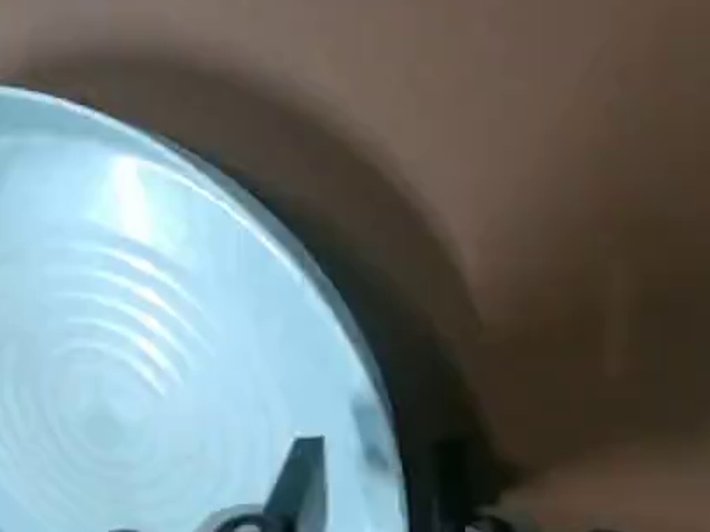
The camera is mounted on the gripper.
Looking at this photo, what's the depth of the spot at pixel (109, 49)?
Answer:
~15.5 centimeters
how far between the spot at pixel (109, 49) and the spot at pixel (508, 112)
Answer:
~9.1 centimeters
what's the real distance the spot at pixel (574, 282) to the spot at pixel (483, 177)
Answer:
~2.8 centimeters
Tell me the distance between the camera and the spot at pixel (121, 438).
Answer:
~19.4 centimeters
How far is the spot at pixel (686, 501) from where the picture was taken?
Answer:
~14.2 centimeters
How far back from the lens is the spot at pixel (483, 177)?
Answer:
~13.3 centimeters
